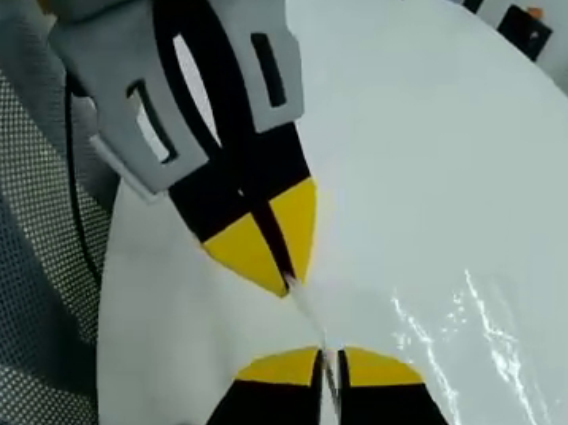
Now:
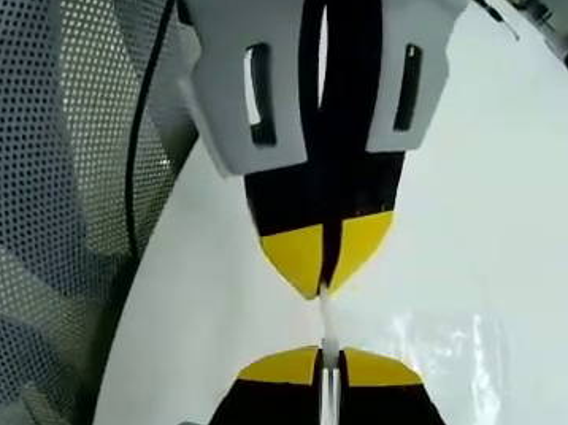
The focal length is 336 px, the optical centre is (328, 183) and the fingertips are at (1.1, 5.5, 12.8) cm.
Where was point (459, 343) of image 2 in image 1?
[459, 303]
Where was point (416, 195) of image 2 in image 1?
[352, 175]
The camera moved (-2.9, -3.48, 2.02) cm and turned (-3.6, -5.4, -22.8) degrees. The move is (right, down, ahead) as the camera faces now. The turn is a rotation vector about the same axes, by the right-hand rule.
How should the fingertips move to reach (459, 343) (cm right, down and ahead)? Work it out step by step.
Same point in image 1: (459, 303)
Lens distortion: too large to triangulate
Estimated depth: about 22.8 cm
Right of the camera: about 10.3 cm
Down from the camera: about 12.5 cm
From the fingertips = (right, down, depth) - fingertips = (10.3, 12.5, 22.8) - (1.1, 5.5, 12.8) = (9.2, 7.0, 10.0) cm
If I closed now, would that point be between the fingertips? no
